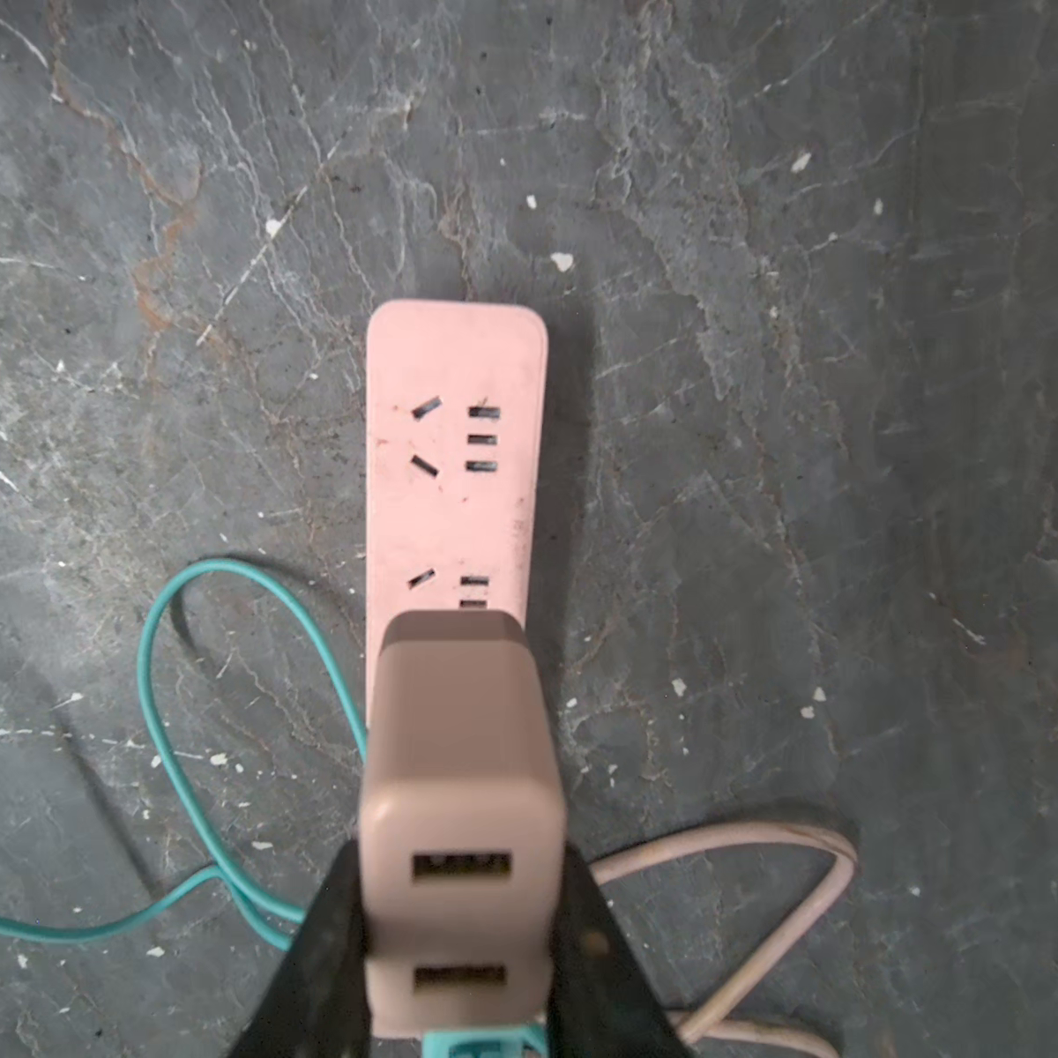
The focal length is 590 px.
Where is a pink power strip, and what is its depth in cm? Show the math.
Position in the image: (456, 361)
Endpoints: (367, 507), (533, 507)
Size in the image = 533 - 367 = 166 px
Real size ~ 4.3 cm
Depth = focal length * real size / size in the image = 590 * 4.3 / 166 = 15.3 cm
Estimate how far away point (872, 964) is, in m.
0.260
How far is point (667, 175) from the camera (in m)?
0.159
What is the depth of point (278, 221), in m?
0.155
